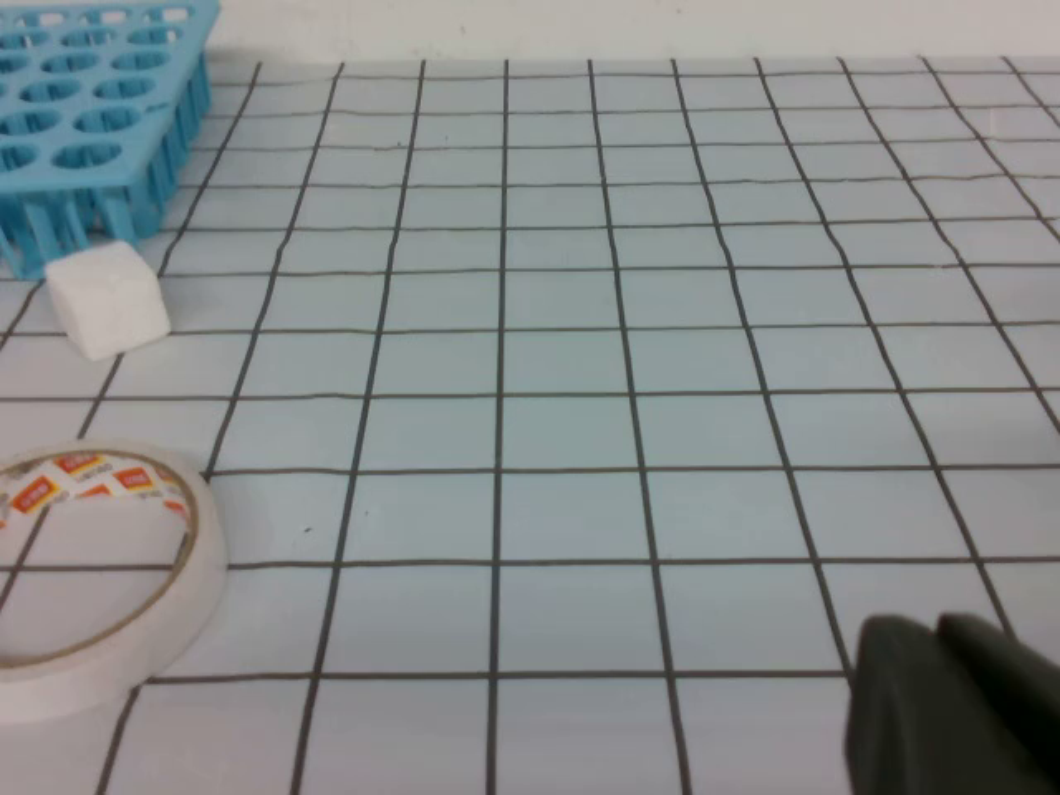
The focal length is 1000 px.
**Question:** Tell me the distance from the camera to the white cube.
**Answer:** About 34.8 centimetres.

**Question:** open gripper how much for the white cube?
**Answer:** About 3.6 centimetres.

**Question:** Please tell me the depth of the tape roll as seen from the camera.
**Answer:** About 24.8 centimetres.

